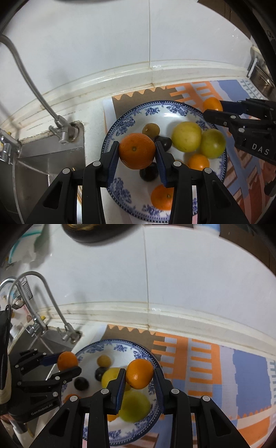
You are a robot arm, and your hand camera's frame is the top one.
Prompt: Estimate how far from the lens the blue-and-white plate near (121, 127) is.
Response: About 18.3 centimetres

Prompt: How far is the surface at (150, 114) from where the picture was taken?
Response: About 20.0 centimetres

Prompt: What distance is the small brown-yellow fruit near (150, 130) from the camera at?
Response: About 16.3 centimetres

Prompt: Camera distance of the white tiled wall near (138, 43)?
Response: About 18.5 centimetres

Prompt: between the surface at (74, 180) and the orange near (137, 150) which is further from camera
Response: The orange near (137, 150)

